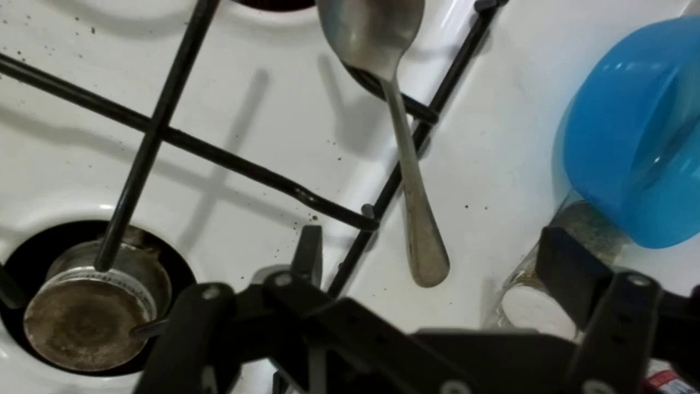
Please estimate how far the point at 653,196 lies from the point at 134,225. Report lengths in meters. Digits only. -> 0.307
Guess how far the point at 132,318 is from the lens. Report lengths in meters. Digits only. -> 0.219
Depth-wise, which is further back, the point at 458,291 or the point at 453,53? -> point at 458,291
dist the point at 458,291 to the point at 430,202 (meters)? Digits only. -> 0.064
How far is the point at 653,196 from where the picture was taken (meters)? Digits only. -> 0.249
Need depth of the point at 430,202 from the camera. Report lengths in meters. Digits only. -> 0.226
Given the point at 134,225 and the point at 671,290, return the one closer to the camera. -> point at 134,225
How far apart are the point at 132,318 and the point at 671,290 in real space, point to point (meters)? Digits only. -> 0.355
